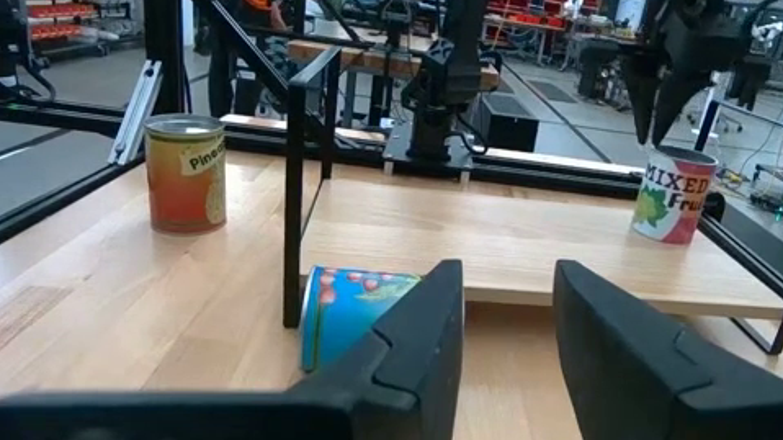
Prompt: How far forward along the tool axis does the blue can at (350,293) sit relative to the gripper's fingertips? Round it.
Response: roughly 19cm

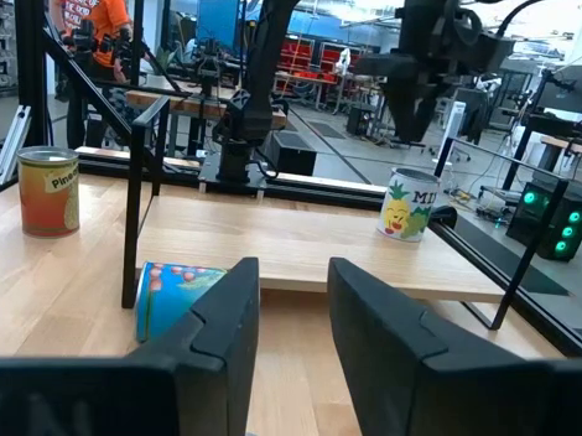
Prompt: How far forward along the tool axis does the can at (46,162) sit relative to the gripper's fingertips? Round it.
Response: roughly 35cm

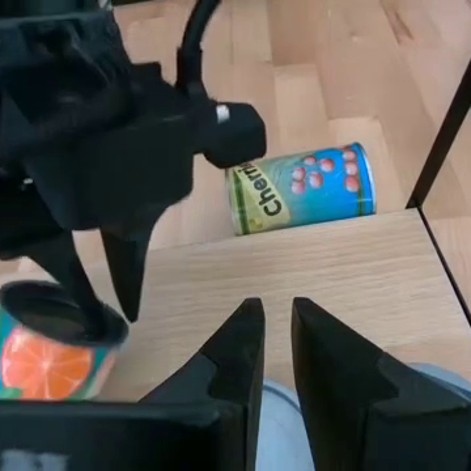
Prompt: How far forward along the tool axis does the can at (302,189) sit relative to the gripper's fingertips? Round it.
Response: roughly 19cm

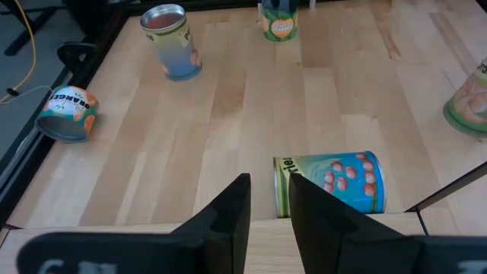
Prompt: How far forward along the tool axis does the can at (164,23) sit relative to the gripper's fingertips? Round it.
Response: roughly 31cm

